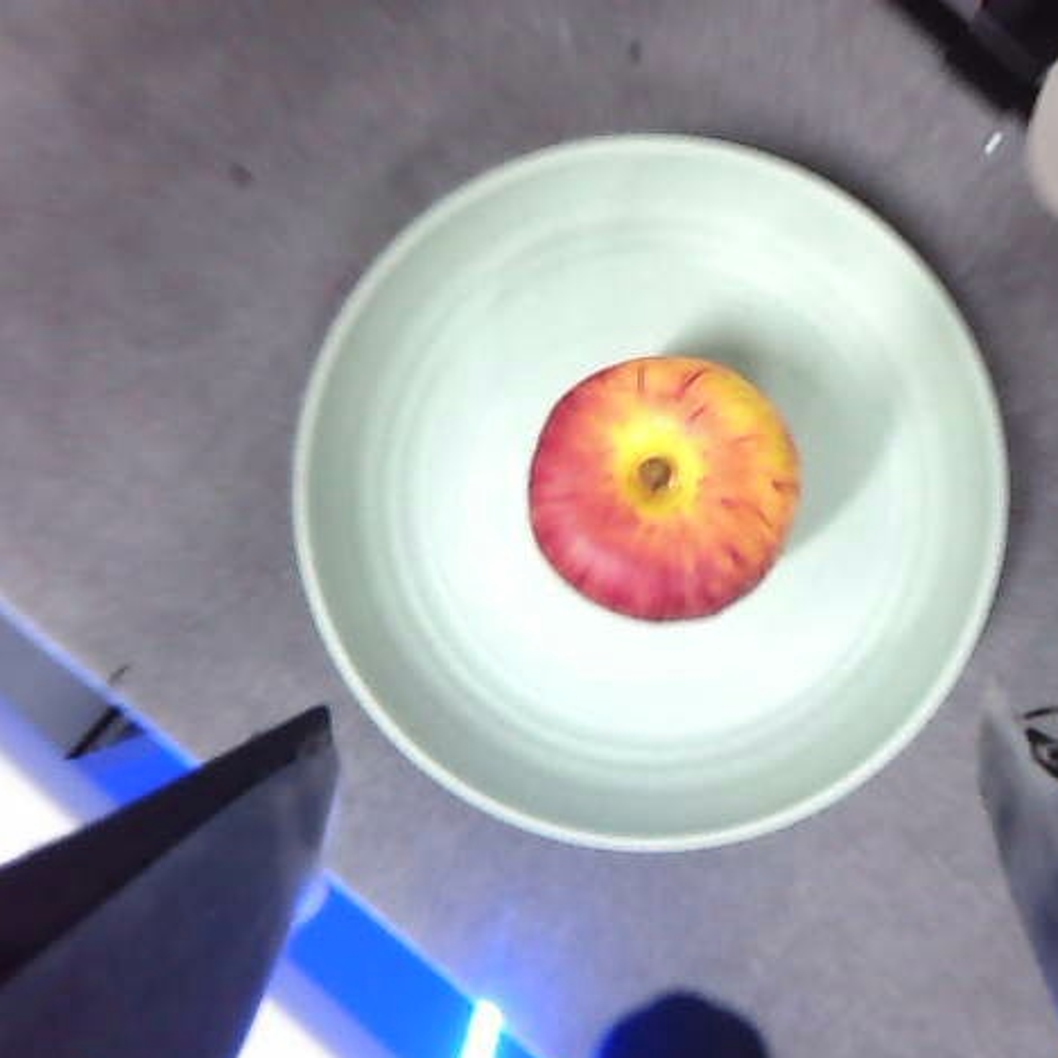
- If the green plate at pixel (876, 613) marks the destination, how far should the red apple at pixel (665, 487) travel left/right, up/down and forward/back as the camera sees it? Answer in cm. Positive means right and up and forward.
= 6.3, -3.5, 6.4
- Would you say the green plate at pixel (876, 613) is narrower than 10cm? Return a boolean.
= False
